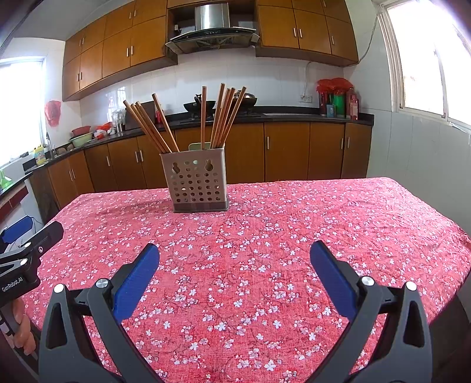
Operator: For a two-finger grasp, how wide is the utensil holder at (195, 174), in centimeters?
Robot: 12.9 centimeters
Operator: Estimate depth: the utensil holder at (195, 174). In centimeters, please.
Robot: 36.7 centimeters
